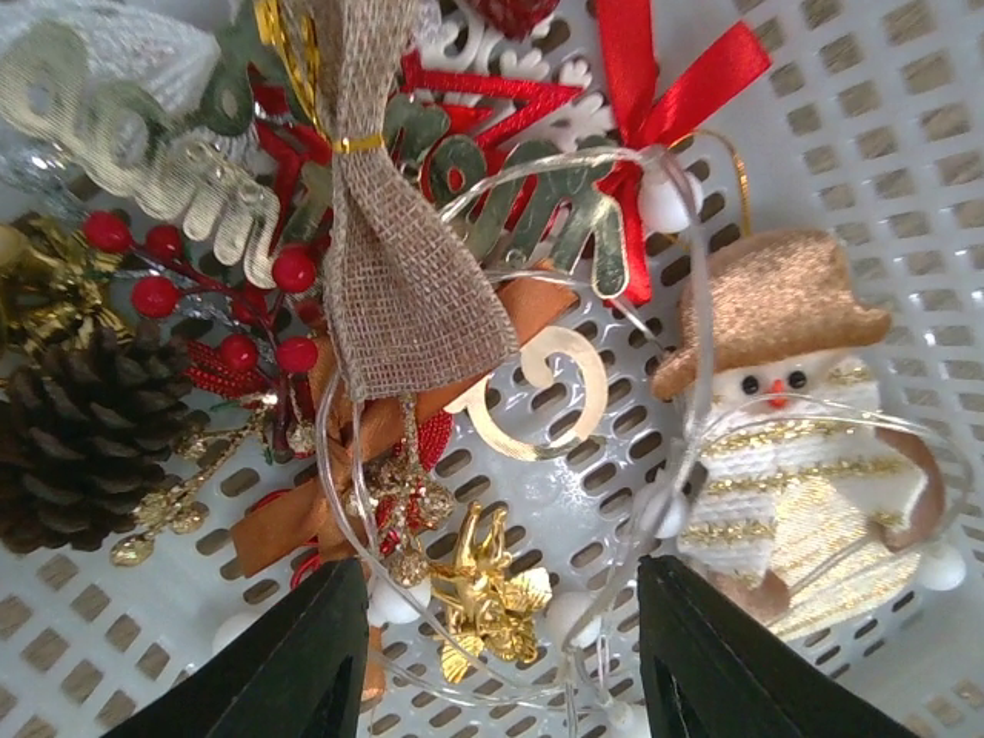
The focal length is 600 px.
[request] If you covered the left half of this photo with your hand, would most of the snowman ornament still be visible?
[reply] yes
[request] If you stood opposite the camera facing the lens, which side is the snowman ornament on, right or left?
[reply] left
